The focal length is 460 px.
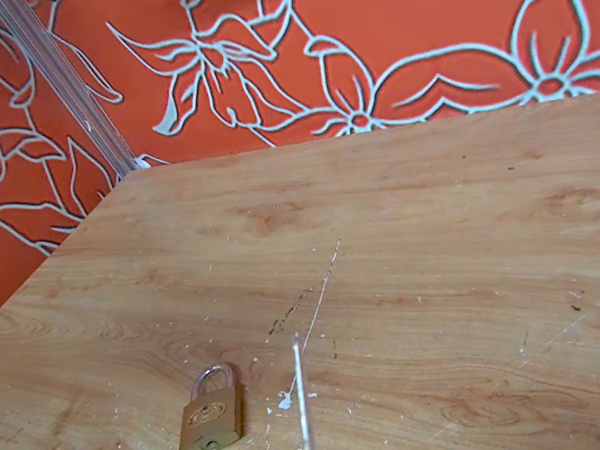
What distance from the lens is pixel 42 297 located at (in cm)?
66.9

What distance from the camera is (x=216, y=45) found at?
676 mm

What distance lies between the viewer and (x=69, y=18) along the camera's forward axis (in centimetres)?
77.4

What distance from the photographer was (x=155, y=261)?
605 millimetres

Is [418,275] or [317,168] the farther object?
[317,168]

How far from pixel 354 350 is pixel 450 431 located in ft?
0.324

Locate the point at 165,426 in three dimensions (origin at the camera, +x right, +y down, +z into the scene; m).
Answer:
(-0.112, 0.159, 0.382)

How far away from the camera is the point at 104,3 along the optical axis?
0.723 meters

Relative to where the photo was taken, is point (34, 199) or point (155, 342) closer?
point (155, 342)

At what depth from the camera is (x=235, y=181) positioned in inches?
26.52

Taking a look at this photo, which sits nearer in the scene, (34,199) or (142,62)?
(142,62)

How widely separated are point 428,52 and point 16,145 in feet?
2.159

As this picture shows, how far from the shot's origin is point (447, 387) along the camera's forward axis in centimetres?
29.5

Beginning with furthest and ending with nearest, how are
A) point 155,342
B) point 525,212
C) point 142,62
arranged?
1. point 142,62
2. point 155,342
3. point 525,212

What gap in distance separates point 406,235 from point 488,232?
0.242 feet

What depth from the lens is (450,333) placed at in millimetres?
325

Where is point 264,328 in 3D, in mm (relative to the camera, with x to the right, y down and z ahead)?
(-32, 89, 417)

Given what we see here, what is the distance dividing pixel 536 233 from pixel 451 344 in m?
0.115

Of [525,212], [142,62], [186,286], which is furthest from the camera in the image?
[142,62]

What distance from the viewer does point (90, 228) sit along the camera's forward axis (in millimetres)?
780

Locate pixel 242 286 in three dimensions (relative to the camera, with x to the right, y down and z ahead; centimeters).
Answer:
(-5.9, 6.1, 48.0)

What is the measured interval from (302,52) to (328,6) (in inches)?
2.74

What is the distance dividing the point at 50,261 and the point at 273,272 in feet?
1.507
